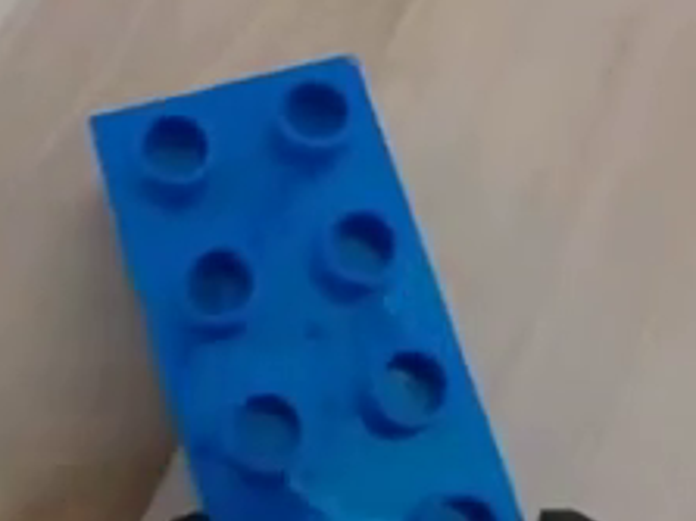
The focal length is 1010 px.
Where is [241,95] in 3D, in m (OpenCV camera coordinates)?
(-0.012, -0.018, 0.114)

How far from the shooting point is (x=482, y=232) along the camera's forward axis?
0.457ft

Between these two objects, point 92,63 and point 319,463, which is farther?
point 92,63

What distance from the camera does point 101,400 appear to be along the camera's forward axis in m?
0.123

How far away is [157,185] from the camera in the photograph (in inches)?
4.22

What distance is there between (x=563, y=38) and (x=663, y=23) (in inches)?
0.61

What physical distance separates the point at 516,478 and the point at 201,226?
0.052 meters

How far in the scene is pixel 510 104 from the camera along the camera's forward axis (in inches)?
5.77

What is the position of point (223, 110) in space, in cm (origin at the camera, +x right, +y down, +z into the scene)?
(-1.4, -1.6, 11.3)

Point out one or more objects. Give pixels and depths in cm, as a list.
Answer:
- blue studded plastic brick (313, 347): 10.6 cm

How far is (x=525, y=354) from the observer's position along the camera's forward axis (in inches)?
5.28

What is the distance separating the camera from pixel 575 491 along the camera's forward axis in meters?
0.129

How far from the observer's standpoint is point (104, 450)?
0.121 m

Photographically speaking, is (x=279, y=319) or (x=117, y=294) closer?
(x=279, y=319)

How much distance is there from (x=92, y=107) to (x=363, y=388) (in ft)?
0.195

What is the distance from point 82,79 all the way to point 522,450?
0.250 feet

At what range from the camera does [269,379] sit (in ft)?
0.341
